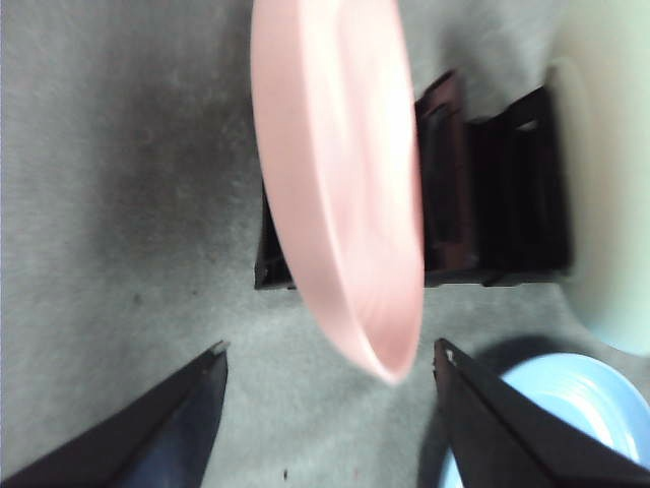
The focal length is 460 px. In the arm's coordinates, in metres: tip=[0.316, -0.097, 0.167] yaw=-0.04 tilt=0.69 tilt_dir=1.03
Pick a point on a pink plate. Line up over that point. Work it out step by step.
Pink plate: pixel (319, 195)
Going straight down, the gripper lands at: (237, 356)
Error right in the picture ≈ -0.008 m, ignoring height (the point only appears right of the landing spot because of the viewpoint)
Error up in the picture ≈ 0.042 m
Picture right, in the arm's axes = (cos(yaw), sin(yaw)) = (cos(-0.04), sin(-0.04)) = (0.999, -0.040)
Picture up, in the arm's axes = (-sin(yaw), cos(yaw)) = (0.040, 0.999)
Move = error right · picture right + error up · picture up = -0.008 · (0.999, -0.040) + 0.042 · (0.040, 0.999) = (-0.006, 0.042) m
New position = tip + move = (0.316, -0.097) + (-0.006, 0.042) = (0.310, -0.055) m
Length of the move = √((-0.006)² + 0.042²) = 0.042 m
Lined up before the move (within 0.02 m)? 0.042 ≥ 0.02, so no
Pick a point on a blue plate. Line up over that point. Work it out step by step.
Blue plate: pixel (574, 386)
Going straight down, the gripper lands at: (237, 356)
Error right in the picture ≈ 0.236 m
Error up in the picture ≈ -0.021 m
Picture right, in the arm's axes = (cos(yaw), sin(yaw)) = (cos(-0.04), sin(-0.04)) = (0.999, -0.040)
Picture up, in the arm's axes = (-sin(yaw), cos(yaw)) = (0.040, 0.999)
Move = error right · picture right + error up · picture up = 0.236 · (0.999, -0.040) + (-0.021) · (0.040, 0.999) = (0.235, -0.030) m
New position = tip + move = (0.316, -0.097) + (0.235, -0.030) = (0.551, -0.127) m
Length of the move = √(0.235² + (-0.030)²) = 0.237 m
Lined up before the move (within 0.02 m)? 0.237 ≥ 0.02, so no
